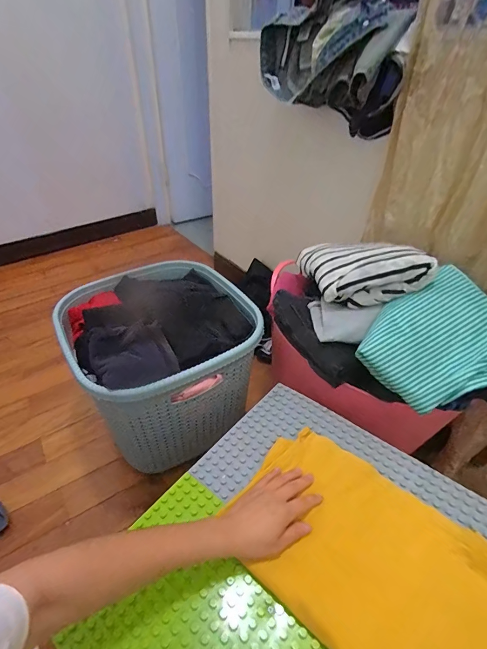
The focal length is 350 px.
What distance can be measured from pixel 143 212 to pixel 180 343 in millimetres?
1425

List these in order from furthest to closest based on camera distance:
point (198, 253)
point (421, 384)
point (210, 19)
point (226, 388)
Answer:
point (198, 253)
point (210, 19)
point (226, 388)
point (421, 384)

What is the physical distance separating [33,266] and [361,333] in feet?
5.196

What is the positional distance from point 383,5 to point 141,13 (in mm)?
1222

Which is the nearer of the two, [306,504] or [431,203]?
[306,504]

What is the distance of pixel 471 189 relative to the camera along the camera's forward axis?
0.690 metres

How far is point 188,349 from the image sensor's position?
65.6 cm

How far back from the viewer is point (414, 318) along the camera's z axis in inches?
23.69

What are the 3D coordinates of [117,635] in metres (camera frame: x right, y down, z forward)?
(-0.148, 0.365, 0.368)

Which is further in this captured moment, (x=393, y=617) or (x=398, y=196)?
(x=398, y=196)

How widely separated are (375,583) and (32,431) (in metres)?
0.909

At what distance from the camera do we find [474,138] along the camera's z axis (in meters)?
0.678

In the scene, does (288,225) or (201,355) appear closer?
(201,355)

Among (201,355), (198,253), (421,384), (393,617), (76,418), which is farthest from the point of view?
(198,253)

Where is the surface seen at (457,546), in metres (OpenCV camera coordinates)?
(0.273, 0.289, 0.453)

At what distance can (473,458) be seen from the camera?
0.782 metres

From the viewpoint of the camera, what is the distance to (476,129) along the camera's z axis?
67.2cm

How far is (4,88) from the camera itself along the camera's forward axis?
0.748 metres

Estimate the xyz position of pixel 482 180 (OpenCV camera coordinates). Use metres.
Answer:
(0.406, -0.242, 0.668)

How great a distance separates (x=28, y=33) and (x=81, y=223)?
952 mm

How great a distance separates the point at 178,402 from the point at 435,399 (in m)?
0.438

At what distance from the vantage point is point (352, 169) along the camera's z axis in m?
1.134

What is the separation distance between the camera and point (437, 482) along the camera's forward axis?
53.8 cm
